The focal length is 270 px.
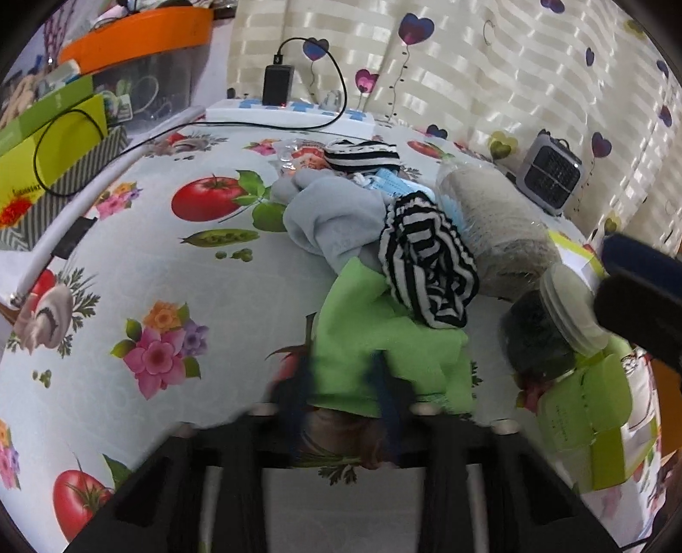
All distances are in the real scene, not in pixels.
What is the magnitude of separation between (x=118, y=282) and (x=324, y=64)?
45.6 centimetres

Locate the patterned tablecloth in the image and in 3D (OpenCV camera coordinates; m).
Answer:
(139,272), at (-0.133, -0.004, 0.138)

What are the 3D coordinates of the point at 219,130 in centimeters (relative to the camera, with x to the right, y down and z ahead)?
(-16.8, -20.6, 30.2)

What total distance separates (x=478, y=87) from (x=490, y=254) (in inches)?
17.02

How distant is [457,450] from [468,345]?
0.11m

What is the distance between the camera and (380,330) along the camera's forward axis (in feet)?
0.44

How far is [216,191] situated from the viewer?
0.671 ft

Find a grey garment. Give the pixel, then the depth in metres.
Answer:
[333,220], 0.149 metres

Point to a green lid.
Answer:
(583, 407)

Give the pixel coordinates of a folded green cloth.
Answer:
(380, 346)

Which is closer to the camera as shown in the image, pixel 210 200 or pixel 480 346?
pixel 480 346

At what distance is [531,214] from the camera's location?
0.531 ft

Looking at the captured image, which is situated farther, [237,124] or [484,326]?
[237,124]

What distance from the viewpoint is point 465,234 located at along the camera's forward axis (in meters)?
0.18

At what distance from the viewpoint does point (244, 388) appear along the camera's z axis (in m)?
0.11

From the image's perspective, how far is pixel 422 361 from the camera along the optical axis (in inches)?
5.00

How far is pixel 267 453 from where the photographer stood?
0.198 ft

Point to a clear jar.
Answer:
(537, 333)

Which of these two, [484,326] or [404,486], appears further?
[484,326]

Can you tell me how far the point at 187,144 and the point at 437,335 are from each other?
34.2cm

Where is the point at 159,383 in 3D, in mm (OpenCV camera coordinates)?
(-91, 52, 101)

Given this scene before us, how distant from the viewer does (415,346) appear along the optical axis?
5.15 inches

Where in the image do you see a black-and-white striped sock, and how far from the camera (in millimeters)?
(428, 272), 141 millimeters
